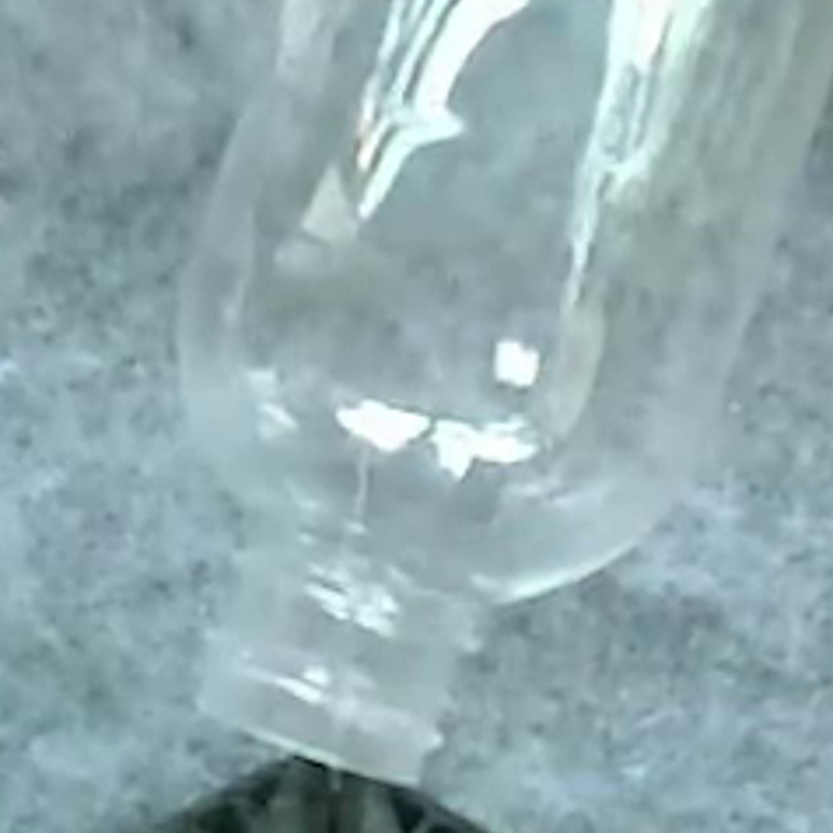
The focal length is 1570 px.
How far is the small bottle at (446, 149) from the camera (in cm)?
14.8
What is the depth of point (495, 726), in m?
0.137
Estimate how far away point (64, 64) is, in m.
0.148
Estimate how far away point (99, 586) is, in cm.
14.0
